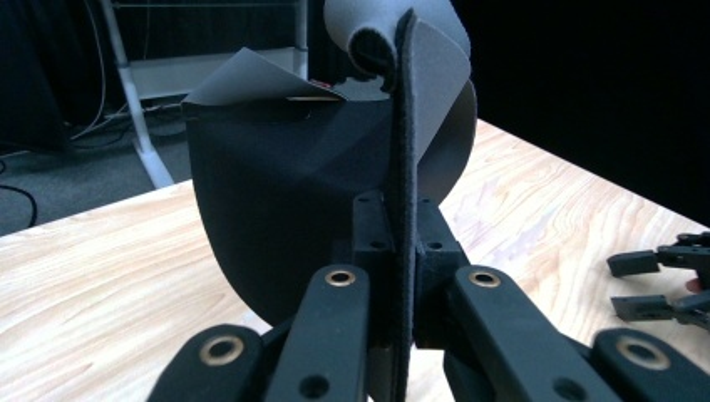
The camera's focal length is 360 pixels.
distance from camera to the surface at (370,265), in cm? Around 8.0 cm
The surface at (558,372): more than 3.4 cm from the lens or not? Yes
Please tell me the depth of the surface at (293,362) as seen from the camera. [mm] Around 53 mm
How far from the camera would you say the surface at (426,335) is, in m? Around 0.083 m
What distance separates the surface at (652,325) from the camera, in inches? Around 15.6 in
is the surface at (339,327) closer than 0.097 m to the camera Yes
